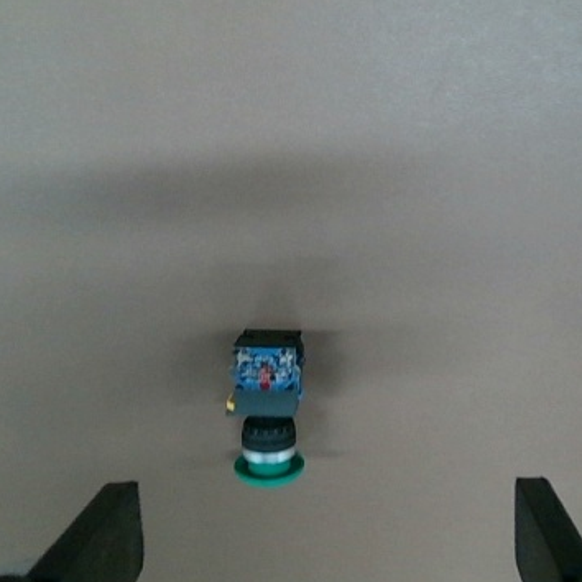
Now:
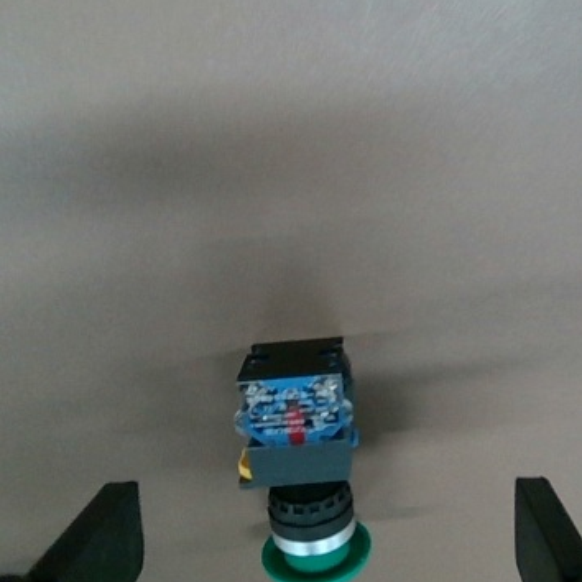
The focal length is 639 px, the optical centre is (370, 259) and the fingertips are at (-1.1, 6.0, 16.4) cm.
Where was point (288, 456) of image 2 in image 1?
[258, 397]
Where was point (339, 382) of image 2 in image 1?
[294, 354]
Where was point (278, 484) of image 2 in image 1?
[251, 414]
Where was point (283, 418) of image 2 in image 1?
[258, 372]
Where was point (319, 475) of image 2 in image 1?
[276, 412]
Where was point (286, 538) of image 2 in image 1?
[251, 450]
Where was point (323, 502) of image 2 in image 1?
[276, 429]
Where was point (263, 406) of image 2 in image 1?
[247, 364]
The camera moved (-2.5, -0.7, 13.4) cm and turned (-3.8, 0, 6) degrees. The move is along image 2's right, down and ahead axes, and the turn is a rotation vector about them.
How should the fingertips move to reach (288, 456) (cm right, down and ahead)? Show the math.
Same point in image 1: (258, 397)
Lens distortion: small
With the camera's turn undone = (258, 397) rotated by (3.8, 0, -6) degrees = (272, 364)
Parallax in y = 364 − 456 = -92 px
Pixels from centre = 364 − 259 = 105 px
Depth = (focal length × move down − pixels from centre × move ahead) / parallax = (639 × (-0.7) − 105 × 13.4) / (-92) = (-447.3 − 1407) / (-92) = -1854.3 / (-92) = 20.2 cm
Right of the camera = (x − centre x) × depth / focal length = (288 − 370) × 20.2 / 639 = -2.6 cm
Down from the camera = (y − centre y) × depth / focal length = (456 − 259) × 20.2 / 639 = 6.2 cm
Offset = (right, down, depth) − fingertips = (-2.6, 6.2, 20.2) − (-1.1, 6.0, 16.4) = (-1.5, 0.2, 3.8) cm
Between the fingers? no
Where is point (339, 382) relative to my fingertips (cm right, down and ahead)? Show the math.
Same point in image 1: (294, 354)
Lens distortion: small
With the camera's turn undone = (294, 354) rotated by (3.8, 0, -6) degrees = (303, 318)
Parallax in y = 318 − 382 = -64 px
Pixels from centre = 318 − 259 = 59 px
Depth = (focal length × move down − pixels from centre × move ahead) / parallax = (639 × (-0.7) − 59 × 13.4) / (-64) = (-447.3 − 790.6) / (-64) = -1237.9 / (-64) = 19.3 cm
Right of the camera = (x − centre x) × depth / focal length = (339 − 370) × 19.3 / 639 = -0.9 cm
Down from the camera = (y − centre y) × depth / focal length = (382 − 259) × 19.3 / 639 = 3.7 cm
Offset = (right, down, depth) − fingertips = (-0.9, 3.7, 19.3) − (-1.1, 6.0, 16.4) = (0.2, -2.3, 2.9) cm
Between the fingers? no
